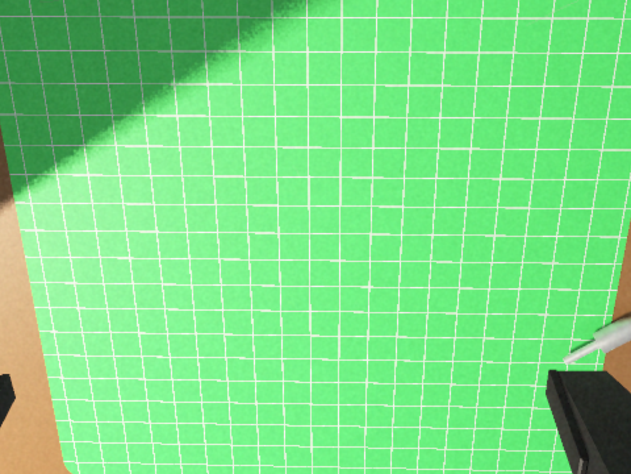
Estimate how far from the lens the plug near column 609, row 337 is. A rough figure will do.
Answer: approx. 0.37 m
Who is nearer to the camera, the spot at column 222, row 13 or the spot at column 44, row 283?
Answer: the spot at column 222, row 13
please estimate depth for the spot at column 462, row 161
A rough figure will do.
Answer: approx. 0.34 m
